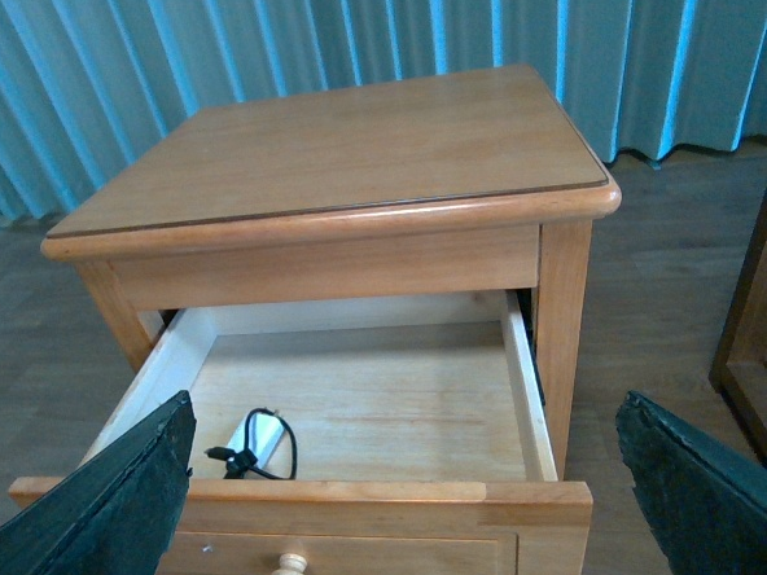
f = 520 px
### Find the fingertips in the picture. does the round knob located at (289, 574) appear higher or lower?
lower

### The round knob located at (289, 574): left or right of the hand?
left

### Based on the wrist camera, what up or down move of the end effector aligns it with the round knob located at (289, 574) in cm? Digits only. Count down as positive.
25

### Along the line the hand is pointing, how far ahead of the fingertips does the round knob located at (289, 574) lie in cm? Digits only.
11

